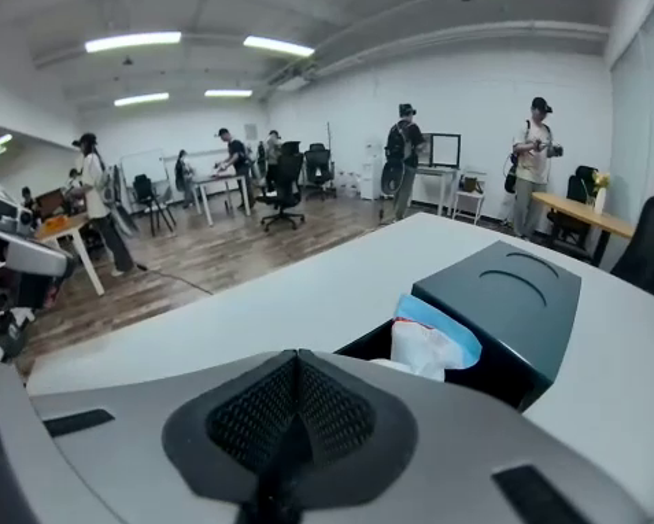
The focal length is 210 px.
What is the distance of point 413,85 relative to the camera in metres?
2.760

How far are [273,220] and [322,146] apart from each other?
188.7cm

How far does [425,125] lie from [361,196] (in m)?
1.788

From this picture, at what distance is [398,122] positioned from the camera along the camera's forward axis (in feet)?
7.344

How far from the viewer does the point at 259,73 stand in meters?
3.897

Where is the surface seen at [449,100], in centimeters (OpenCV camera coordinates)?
(199.1, -243.1, 252.2)

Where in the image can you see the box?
(513,294)

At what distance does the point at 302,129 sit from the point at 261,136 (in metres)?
1.686

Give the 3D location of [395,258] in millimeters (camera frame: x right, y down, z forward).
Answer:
(143, -6, 431)

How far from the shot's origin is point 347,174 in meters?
4.380

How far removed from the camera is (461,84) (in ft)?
7.462

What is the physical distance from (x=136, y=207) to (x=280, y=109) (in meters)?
5.032

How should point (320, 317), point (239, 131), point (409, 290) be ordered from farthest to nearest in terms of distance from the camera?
point (239, 131) > point (409, 290) > point (320, 317)

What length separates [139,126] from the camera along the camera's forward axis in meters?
3.399

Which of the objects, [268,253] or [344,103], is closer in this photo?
[268,253]

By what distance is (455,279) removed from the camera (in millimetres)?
240

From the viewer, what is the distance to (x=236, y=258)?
1997 millimetres

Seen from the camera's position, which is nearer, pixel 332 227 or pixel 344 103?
pixel 332 227
